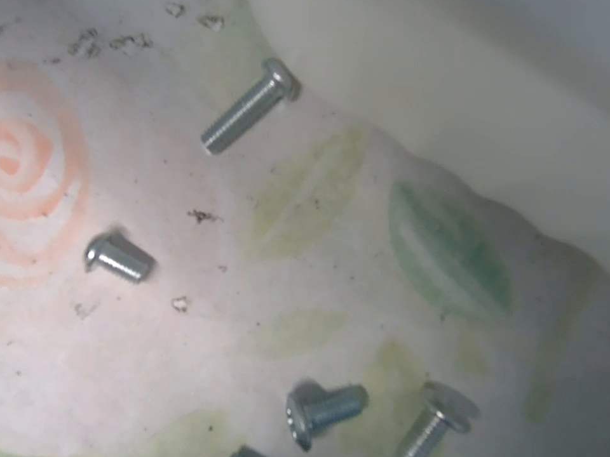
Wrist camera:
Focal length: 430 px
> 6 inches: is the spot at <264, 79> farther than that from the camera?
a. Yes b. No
b.
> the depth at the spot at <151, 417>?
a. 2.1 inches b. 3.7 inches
b.
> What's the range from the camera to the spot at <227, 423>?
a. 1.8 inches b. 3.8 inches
b.
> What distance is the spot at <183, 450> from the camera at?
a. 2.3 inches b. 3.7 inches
b.
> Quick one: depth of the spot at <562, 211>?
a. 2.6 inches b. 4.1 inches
b.
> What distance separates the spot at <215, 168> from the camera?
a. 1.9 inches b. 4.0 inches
b.
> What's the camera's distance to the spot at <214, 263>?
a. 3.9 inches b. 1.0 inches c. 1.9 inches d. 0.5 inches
a.
